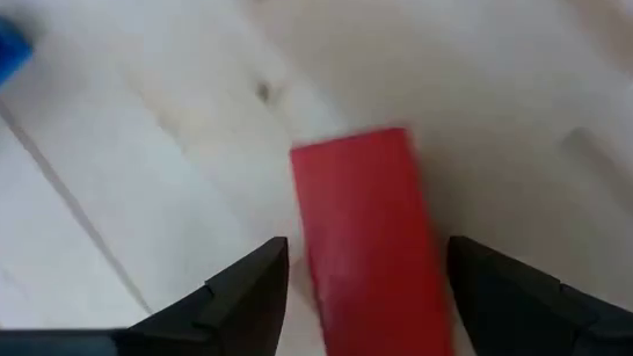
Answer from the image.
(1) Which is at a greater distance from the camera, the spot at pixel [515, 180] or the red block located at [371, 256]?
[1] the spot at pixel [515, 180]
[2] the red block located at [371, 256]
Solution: 1
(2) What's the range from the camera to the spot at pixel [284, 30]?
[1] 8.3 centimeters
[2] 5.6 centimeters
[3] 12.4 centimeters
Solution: 3
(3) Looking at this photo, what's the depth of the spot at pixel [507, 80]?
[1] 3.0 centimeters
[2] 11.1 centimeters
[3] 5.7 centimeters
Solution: 2
